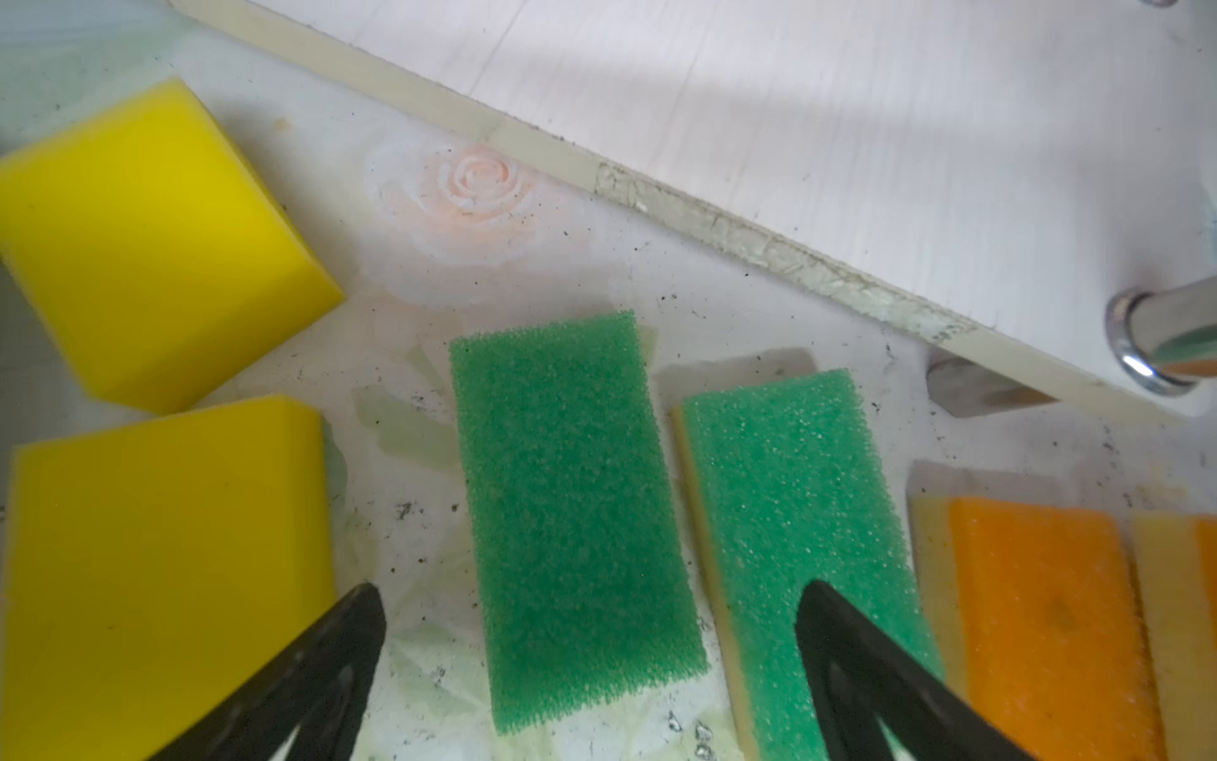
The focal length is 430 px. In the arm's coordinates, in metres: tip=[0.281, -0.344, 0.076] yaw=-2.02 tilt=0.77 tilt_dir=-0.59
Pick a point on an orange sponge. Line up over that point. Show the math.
Orange sponge: pixel (1029, 598)
Where the gripper would land: (572, 584)
Gap right in the picture ≈ 0.160 m
Gap up in the picture ≈ -0.009 m
Picture right, in the arm's axes = (cos(yaw), sin(yaw)) = (cos(-2.02), sin(-2.02)) = (-0.434, -0.901)
Picture up, in the arm's axes = (-sin(yaw), cos(yaw)) = (0.901, -0.434)
Move = gap right × picture right + gap up × picture up = 0.160 × (-0.434, -0.901) + (-0.009) × (0.901, -0.434) = (-0.078, -0.140) m
Goal = tip + move = (0.281, -0.344) + (-0.078, -0.140) = (0.203, -0.484) m
Length of the move = √((-0.078)² + (-0.140)²) = 0.160 m
Lined up before moving (within 0.02 m)? 0.160 ≥ 0.02, so no
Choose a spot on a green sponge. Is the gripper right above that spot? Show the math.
Green sponge: pixel (589, 614)
Where the gripper would land: (572, 584)
Gap right in the picture ≈ 0.005 m
Gap up in the picture ≈ -0.009 m
Picture right, in the arm's axes = (cos(yaw), sin(yaw)) = (cos(-2.02), sin(-2.02)) = (-0.434, -0.901)
Picture up, in the arm's axes = (-sin(yaw), cos(yaw)) = (0.901, -0.434)
Move = gap right × picture right + gap up × picture up = 0.005 × (-0.434, -0.901) + (-0.009) × (0.901, -0.434) = (-0.010, -0.001) m
Goal = tip + move = (0.281, -0.344) + (-0.010, -0.001) = (0.271, -0.345) m
Length of the move = √((-0.010)² + (-0.001)²) = 0.010 m
Lined up (within 0.02 m)? 0.010 < 0.02, so yes
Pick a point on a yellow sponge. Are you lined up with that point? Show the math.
Yellow sponge: pixel (167, 559)
Where the gripper would land: (572, 584)
Gap right in the picture ≈ -0.112 m
Gap up in the picture ≈ 0.009 m
Picture right, in the arm's axes = (cos(yaw), sin(yaw)) = (cos(-2.02), sin(-2.02)) = (-0.434, -0.901)
Picture up, in the arm's axes = (-sin(yaw), cos(yaw)) = (0.901, -0.434)
Move = gap right × picture right + gap up × picture up = -0.112 × (-0.434, -0.901) + 0.009 × (0.901, -0.434) = (0.057, 0.097) m
Goal = tip + move = (0.281, -0.344) + (0.057, 0.097) = (0.338, -0.247) m
Length of the move = √(0.057² + 0.097²) = 0.113 m
Lined up (within 0.02 m)? 0.113 ≥ 0.02, so no
